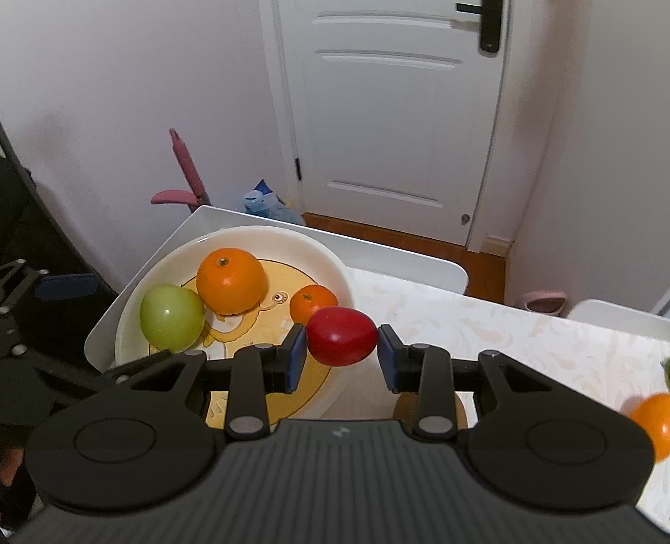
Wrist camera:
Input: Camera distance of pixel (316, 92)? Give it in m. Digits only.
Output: 1.05
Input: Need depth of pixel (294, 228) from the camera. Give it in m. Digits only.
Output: 0.29
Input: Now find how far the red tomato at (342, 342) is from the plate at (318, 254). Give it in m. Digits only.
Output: 0.15
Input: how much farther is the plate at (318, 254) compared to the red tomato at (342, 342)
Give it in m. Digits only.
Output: 0.14
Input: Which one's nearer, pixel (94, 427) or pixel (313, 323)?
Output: pixel (94, 427)
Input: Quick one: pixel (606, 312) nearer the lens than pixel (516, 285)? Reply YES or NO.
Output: YES
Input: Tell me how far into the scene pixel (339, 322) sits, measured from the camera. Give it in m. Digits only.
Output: 0.13
